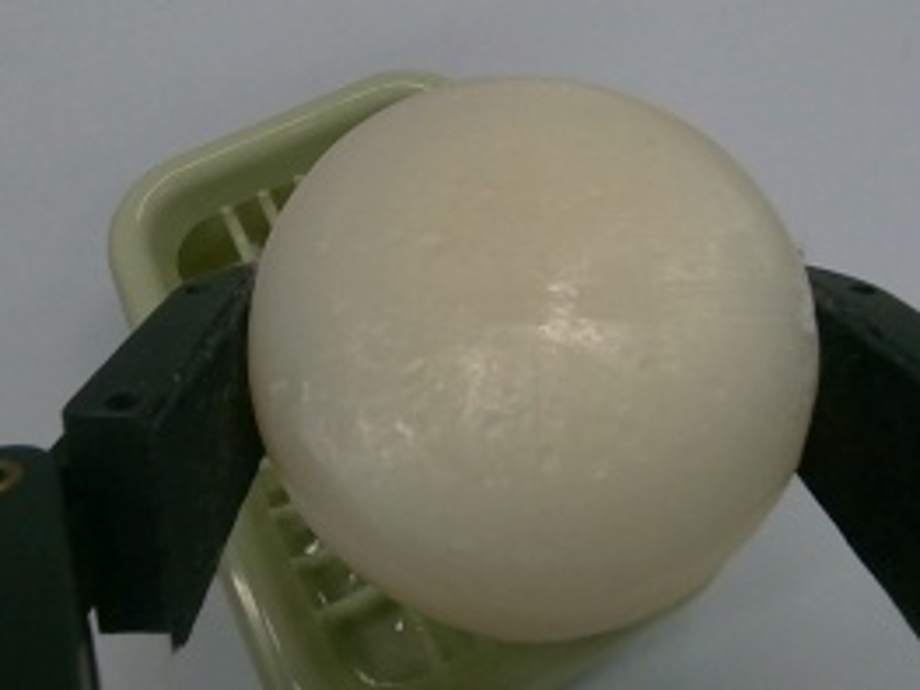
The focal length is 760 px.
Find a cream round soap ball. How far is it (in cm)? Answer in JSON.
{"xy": [533, 348], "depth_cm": 7.1}
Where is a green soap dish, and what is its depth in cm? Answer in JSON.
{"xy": [330, 635], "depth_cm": 12.8}
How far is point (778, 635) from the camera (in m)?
0.14
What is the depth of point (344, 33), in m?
0.21
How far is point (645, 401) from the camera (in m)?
0.07
